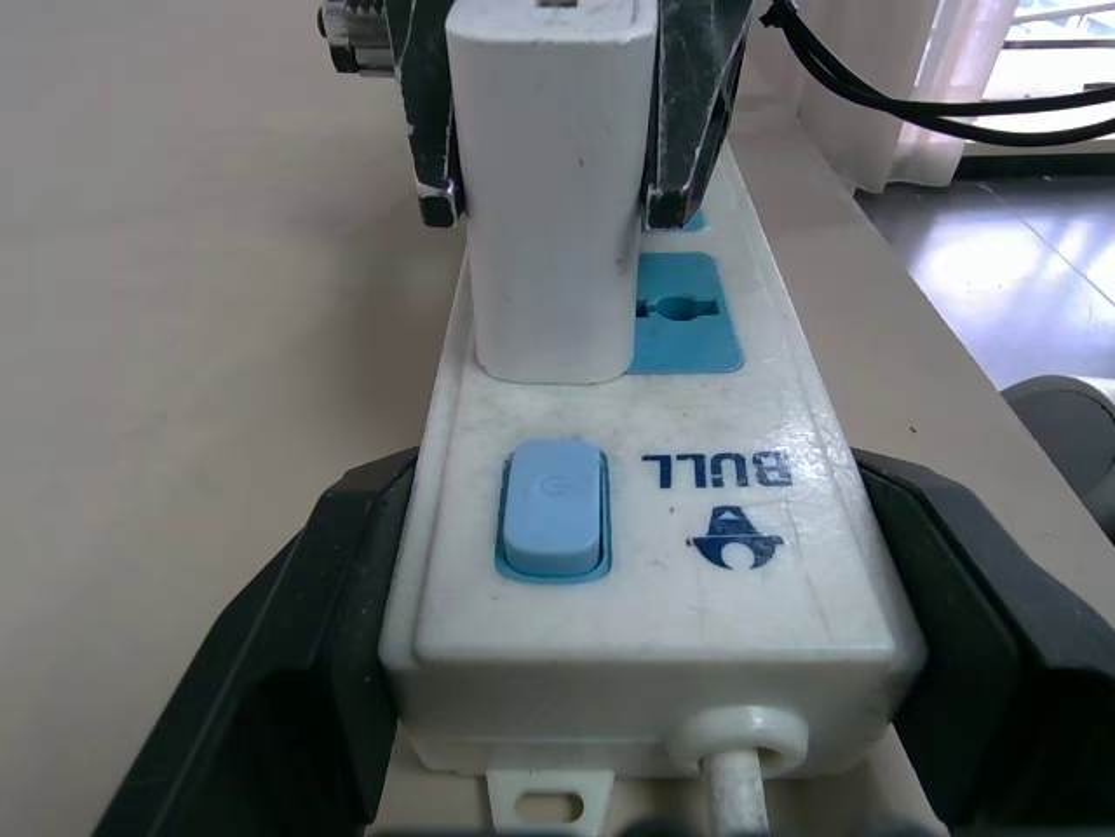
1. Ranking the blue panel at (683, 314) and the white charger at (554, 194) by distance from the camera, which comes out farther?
The farther one is the blue panel.
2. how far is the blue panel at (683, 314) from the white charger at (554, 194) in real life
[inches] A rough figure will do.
Close to 2in.
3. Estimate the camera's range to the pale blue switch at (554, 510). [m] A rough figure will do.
Its depth is about 0.08m.
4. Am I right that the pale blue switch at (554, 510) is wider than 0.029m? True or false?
False.
